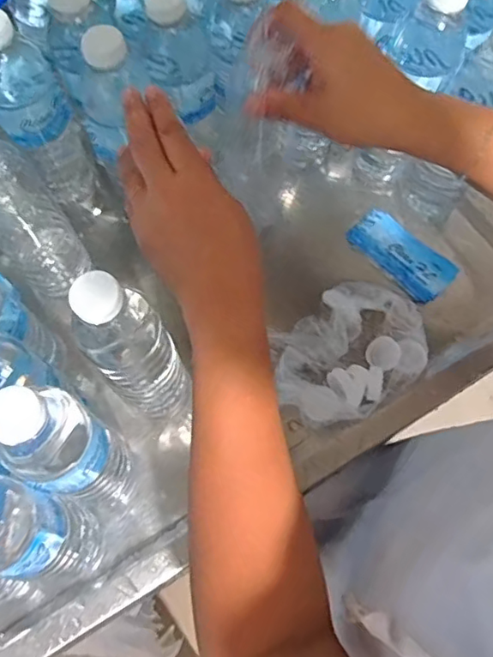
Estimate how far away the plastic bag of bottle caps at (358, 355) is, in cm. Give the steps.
Endpoints: (271, 355), (428, 355)
Physical span: about 14.6 cm
Span in pixels = 428 - 271 = 157 px
Focal length: about 550 px
Depth = focal length * physical span / span in pixels = 550 * 14.6 / 157 = 51.1 cm
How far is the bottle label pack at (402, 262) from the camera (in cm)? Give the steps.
Endpoints: (361, 218), (443, 292)
Physical span: about 11.2 cm
Span in pixels = sqrt((443 - 361)^2 + (292 - 218)^2) = 110 px
Depth = focal length * physical span / span in pixels = 550 * 11.2 / 110 = 56.0 cm
